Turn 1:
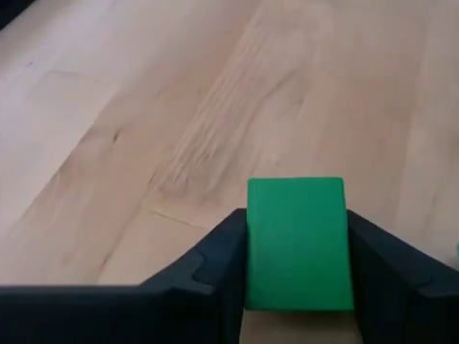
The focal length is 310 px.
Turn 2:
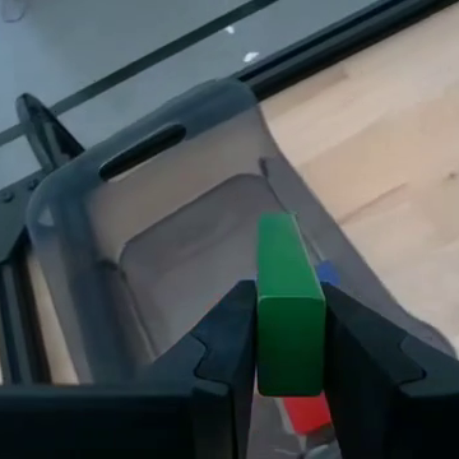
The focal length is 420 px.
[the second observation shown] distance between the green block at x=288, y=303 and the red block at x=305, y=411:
144 mm
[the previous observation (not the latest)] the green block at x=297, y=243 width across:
27 mm
